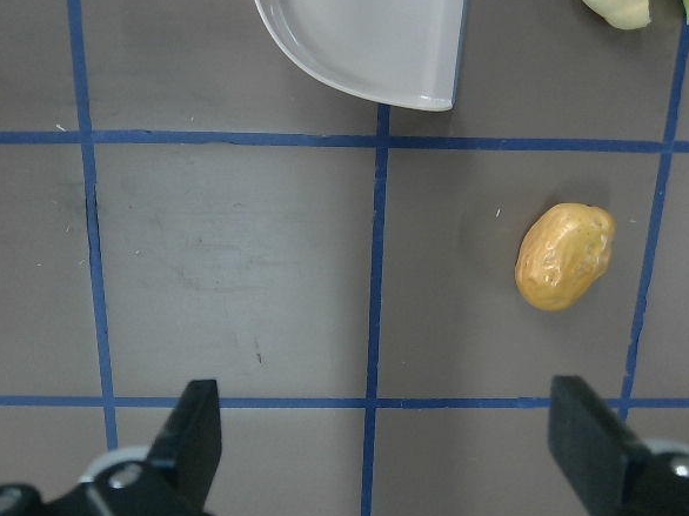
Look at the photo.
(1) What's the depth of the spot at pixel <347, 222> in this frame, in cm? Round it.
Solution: ~46 cm
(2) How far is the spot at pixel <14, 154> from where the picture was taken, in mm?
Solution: ~441 mm
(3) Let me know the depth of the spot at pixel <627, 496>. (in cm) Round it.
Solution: ~8 cm
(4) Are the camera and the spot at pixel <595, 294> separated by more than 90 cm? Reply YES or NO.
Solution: NO
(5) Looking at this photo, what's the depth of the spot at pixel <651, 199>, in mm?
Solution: ~466 mm
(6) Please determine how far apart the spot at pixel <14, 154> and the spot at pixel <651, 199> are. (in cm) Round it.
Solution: ~53 cm
